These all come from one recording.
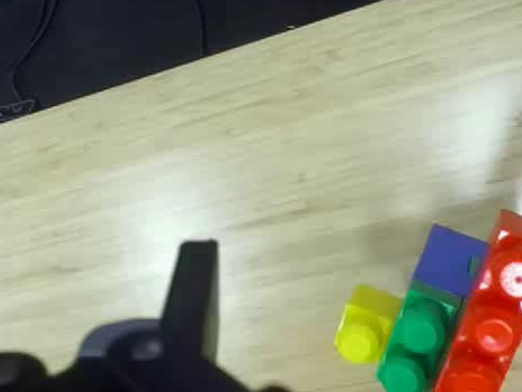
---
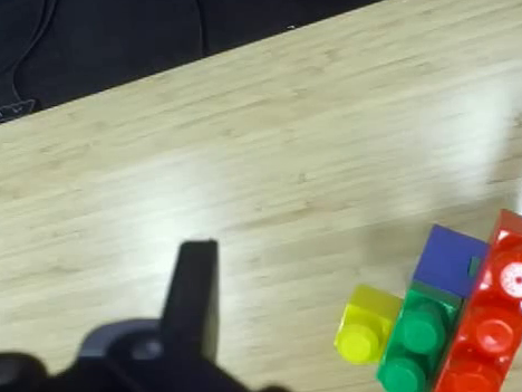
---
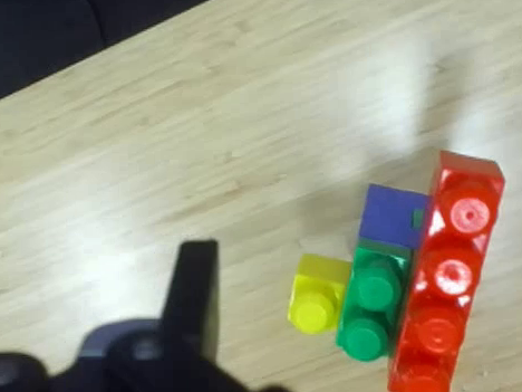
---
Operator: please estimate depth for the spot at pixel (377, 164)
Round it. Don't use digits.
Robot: Fifty-seven centimetres
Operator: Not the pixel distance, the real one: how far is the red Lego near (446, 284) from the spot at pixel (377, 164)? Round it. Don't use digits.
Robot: Eighteen centimetres
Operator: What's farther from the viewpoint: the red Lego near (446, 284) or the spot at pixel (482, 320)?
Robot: The spot at pixel (482, 320)
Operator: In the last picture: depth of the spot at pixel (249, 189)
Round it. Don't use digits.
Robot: Fifty-nine centimetres
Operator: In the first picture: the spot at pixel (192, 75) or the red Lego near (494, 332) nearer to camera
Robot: The red Lego near (494, 332)
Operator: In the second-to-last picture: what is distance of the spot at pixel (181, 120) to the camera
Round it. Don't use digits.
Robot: Sixty-three centimetres
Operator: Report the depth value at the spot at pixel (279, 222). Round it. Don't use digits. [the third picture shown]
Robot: Sixty centimetres
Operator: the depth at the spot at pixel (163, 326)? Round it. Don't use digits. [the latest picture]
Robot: Twelve centimetres
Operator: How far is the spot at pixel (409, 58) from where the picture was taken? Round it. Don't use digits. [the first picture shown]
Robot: Fifty-six centimetres
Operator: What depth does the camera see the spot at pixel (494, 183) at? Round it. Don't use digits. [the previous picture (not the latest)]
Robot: Fifty-seven centimetres
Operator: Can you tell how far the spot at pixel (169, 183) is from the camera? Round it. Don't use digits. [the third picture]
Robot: Sixty centimetres
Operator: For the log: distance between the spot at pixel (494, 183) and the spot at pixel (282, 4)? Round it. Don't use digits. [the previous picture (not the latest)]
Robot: Ninety-seven centimetres
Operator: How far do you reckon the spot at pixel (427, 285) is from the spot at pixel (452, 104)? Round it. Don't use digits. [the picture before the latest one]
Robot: Thirteen centimetres
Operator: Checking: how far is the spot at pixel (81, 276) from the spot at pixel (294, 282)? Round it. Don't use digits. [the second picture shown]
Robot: Nineteen centimetres
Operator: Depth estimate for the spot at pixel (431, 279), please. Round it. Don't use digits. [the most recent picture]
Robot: Forty-one centimetres
